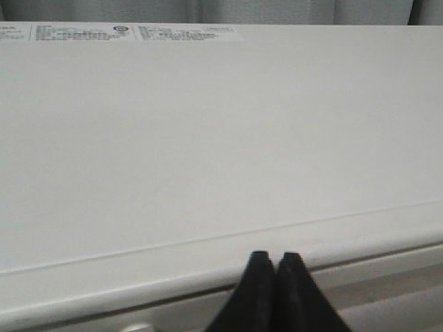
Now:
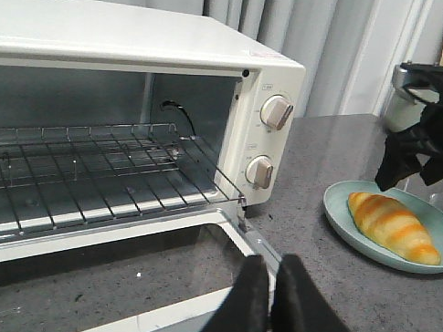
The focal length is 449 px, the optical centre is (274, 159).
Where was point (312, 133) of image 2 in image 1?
out of view
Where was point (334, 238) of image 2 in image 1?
out of view
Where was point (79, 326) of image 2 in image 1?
out of view
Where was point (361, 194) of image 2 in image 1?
out of view
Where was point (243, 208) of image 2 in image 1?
out of view
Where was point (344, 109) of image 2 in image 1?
out of view
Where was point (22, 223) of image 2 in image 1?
out of view
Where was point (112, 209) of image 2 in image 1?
out of view
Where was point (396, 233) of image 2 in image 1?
out of view
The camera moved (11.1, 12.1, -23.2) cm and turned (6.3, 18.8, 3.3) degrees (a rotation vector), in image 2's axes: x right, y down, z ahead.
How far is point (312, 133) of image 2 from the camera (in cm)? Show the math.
In image 1: out of view, so can't triangulate
Estimated depth ~ 90.1 cm
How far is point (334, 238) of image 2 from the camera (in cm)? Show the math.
In image 1: out of view, so can't triangulate
Estimated depth ~ 57.4 cm
